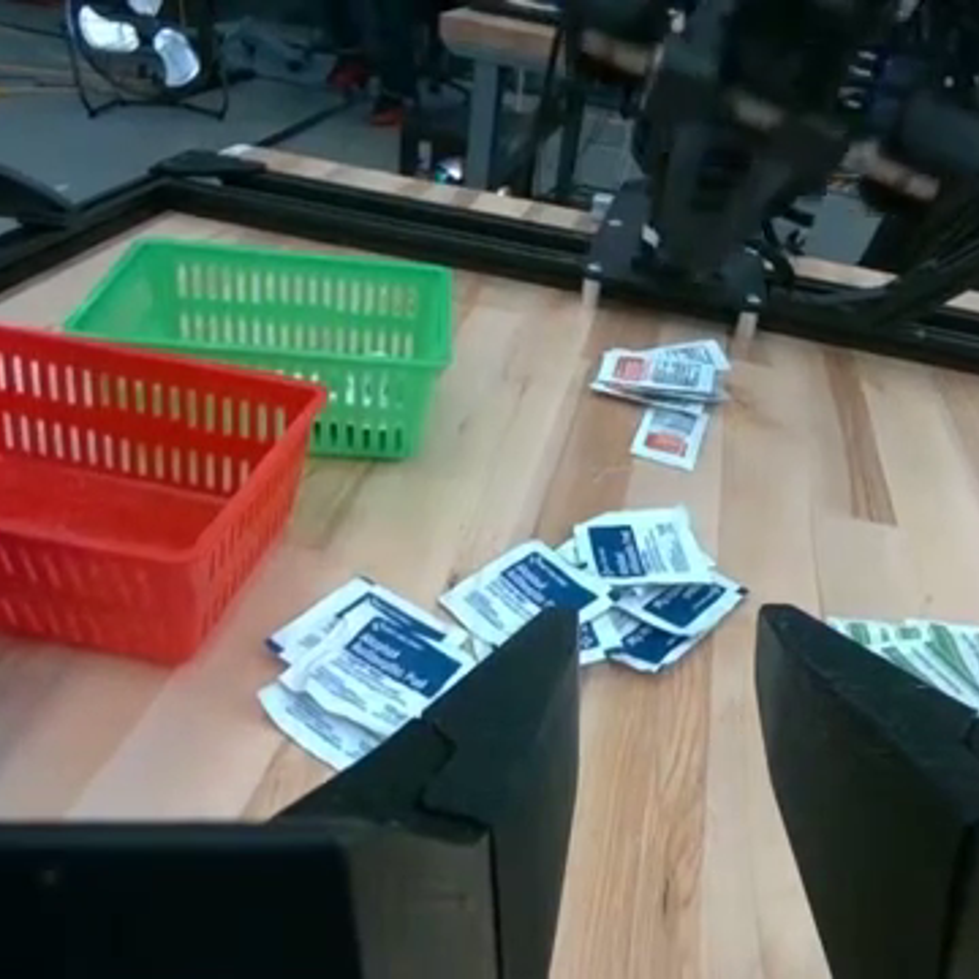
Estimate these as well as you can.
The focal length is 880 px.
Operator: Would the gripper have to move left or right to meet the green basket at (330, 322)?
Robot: Left.
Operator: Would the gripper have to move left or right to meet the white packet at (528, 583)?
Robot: Left.
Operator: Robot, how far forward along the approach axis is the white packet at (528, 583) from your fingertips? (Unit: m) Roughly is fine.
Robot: 0.21 m.
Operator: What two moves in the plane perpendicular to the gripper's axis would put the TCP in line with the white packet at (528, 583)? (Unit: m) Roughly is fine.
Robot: 0.04 m to the left and 0.09 m down.
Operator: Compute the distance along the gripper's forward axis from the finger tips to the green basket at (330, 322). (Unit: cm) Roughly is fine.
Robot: 37 cm.
